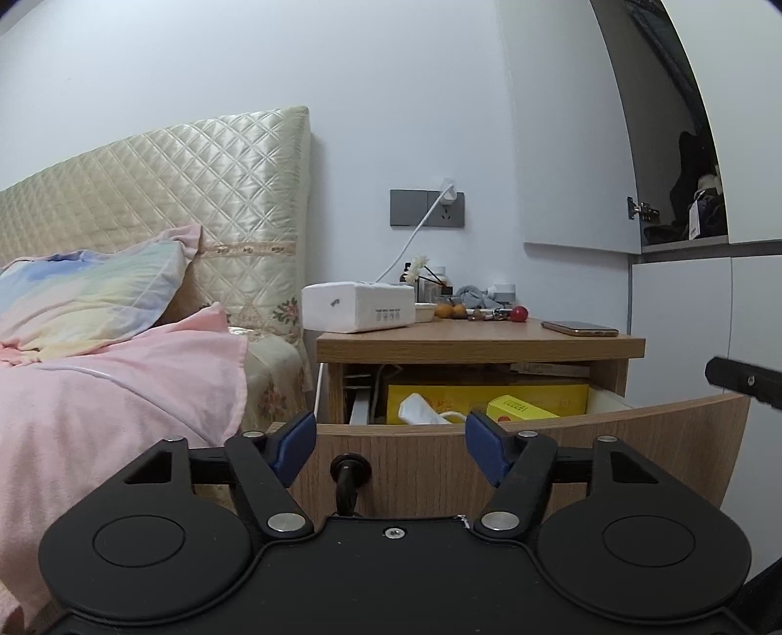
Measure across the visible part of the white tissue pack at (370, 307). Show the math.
Real span ≈ 15.4 cm
Opposite edges: (301, 307), (415, 307)
Span in pixels = 415 − 301 = 114 px
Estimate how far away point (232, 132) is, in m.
0.641
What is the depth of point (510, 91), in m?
0.749
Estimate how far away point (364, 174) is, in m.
0.773
